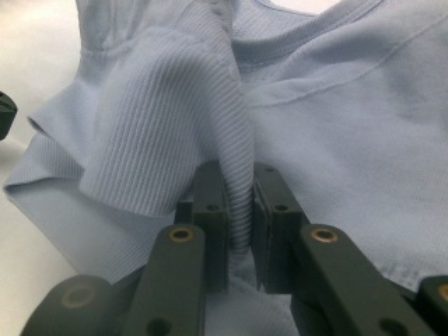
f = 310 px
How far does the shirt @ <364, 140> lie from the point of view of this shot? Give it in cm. 17.7 centimeters
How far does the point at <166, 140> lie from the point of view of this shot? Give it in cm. 10.2 centimeters
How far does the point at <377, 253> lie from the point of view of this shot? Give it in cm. 12.6 centimeters
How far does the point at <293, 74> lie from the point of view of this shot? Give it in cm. 21.1 centimeters
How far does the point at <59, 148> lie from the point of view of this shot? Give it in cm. 15.3 centimeters
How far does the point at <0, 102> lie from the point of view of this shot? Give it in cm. 16.6 centimeters
